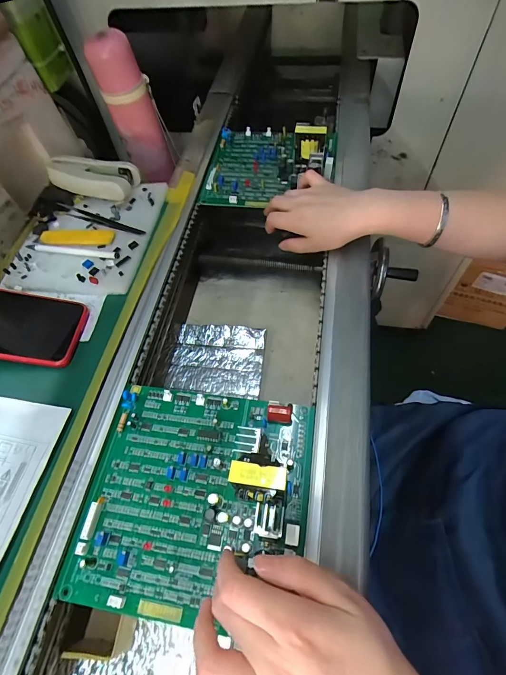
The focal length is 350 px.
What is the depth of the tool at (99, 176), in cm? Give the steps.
Edge pixels: (47, 173), (140, 182)
Real span across the view ~ 12.4 cm
Apparent span = sqrt((140 - 47)**2 + (182 - 173)**2) = 93 px
Depth = focal length * real span / apparent span = 350 * 12.4 / 93 = 46.7 cm
